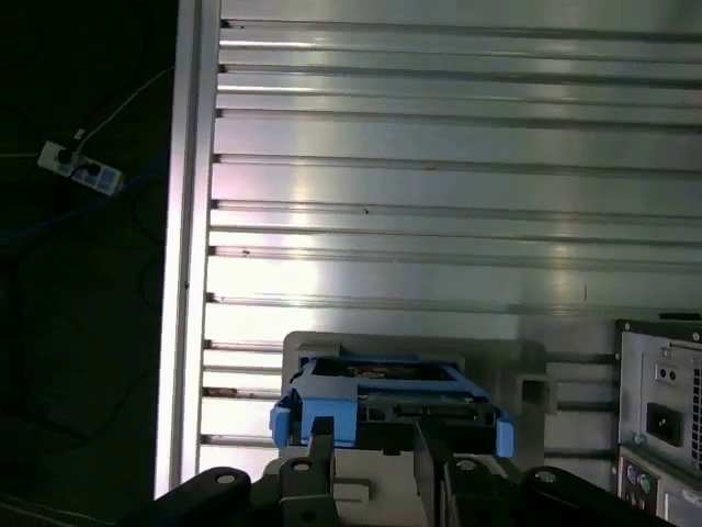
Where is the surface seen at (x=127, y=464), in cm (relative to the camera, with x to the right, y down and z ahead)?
(-61.0, 53.7, 118.5)

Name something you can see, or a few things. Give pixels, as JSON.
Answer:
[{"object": "disk", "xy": [329, 408]}]

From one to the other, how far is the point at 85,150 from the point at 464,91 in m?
1.204

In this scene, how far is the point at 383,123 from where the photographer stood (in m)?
0.373

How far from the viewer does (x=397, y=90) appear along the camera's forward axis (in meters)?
0.374

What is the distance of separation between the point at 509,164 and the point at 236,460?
1.121 feet

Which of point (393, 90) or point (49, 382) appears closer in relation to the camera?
point (393, 90)

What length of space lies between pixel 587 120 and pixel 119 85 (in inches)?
50.07

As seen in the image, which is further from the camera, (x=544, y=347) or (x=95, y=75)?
(x=95, y=75)

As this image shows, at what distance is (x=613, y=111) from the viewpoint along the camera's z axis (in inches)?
14.59

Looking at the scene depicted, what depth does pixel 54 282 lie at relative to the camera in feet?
3.931

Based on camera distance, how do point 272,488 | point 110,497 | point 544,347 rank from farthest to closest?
point 110,497, point 544,347, point 272,488

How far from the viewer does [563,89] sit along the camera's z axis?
1.220ft

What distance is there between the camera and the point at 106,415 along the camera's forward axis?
1.188 m

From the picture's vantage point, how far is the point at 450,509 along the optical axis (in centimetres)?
9.9

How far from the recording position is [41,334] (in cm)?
119.5

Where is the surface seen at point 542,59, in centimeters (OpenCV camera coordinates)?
(16.7, -18.2, 37.3)

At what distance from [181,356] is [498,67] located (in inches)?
14.55
